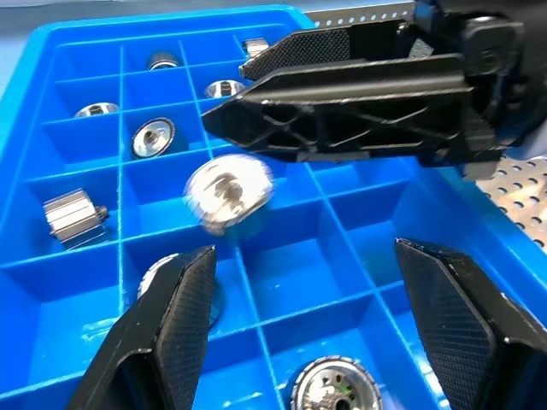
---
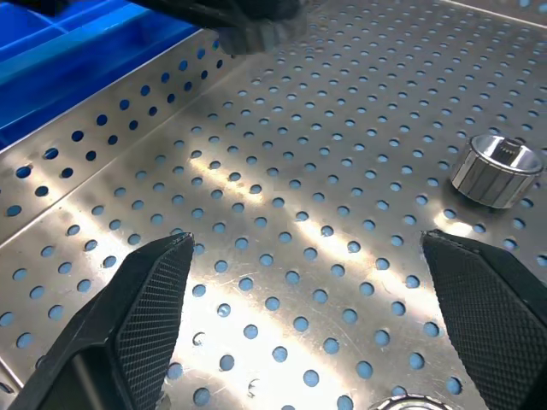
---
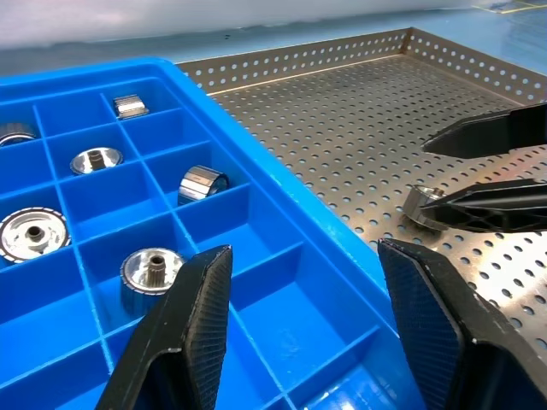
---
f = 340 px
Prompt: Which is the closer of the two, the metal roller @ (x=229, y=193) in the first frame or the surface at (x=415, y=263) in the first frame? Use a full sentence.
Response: Pretty sure it's the surface at (x=415, y=263) in the first frame.

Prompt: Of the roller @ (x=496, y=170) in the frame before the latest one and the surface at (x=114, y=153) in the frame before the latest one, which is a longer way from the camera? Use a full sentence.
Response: It's the surface at (x=114, y=153) in the frame before the latest one.

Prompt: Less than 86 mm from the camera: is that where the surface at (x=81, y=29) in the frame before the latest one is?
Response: No

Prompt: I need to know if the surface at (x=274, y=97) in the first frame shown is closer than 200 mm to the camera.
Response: Yes

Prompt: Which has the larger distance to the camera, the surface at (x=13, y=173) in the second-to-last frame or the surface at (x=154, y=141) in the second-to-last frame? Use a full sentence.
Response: The surface at (x=154, y=141) in the second-to-last frame, it's more distant.

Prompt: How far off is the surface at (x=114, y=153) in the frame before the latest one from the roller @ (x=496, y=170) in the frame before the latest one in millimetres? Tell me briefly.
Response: About 212 mm, straight-line.

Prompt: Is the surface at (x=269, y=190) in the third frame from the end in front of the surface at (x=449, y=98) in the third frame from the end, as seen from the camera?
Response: No

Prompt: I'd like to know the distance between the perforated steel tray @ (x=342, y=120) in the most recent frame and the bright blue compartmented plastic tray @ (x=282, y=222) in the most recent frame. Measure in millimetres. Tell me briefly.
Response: Looks like 252 mm.

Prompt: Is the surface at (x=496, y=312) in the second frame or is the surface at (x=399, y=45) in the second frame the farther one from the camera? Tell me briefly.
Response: The surface at (x=399, y=45) in the second frame is further.

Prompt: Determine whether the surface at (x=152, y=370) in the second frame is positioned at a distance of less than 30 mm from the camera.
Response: No

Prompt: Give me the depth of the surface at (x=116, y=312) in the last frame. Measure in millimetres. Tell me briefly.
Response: It's 187 mm away.

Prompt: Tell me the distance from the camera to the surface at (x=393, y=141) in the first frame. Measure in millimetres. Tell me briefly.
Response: That's 105 mm.

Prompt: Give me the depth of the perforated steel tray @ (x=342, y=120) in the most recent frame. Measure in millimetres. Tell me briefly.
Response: 407 mm or so.

